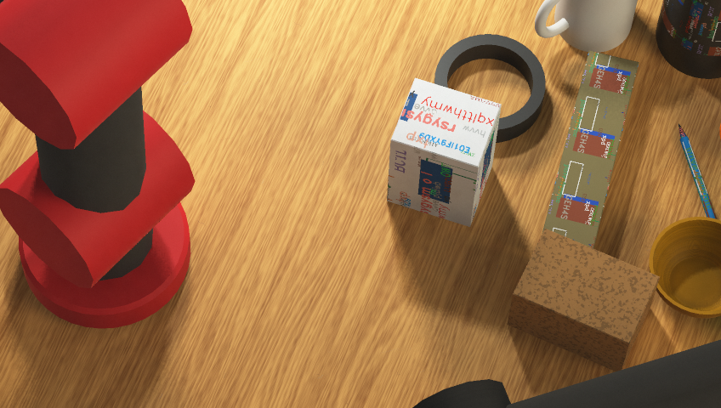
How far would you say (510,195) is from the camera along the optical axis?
1.997m

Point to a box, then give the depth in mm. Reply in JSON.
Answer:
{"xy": [591, 148], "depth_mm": 1979}

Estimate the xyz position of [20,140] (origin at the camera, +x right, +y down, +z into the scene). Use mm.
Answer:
(-298, -56, 2013)

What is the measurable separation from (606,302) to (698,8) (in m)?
0.275

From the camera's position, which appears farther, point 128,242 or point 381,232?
point 381,232

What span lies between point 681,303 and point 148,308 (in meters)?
0.451

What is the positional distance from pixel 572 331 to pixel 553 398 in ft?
0.865

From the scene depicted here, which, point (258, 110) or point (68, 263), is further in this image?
point (258, 110)

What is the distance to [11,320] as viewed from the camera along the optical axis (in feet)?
6.342

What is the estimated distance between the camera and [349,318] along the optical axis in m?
1.940

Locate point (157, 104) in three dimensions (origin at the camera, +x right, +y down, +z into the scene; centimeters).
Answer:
(-18.0, -8.8, 203.2)

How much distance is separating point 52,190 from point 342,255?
0.951ft

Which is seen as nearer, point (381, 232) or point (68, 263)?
point (68, 263)

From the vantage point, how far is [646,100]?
2.044m

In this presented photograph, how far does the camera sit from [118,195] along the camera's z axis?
70.41 inches

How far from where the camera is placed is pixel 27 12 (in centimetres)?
158.3

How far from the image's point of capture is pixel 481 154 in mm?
1890

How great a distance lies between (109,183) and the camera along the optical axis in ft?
5.780
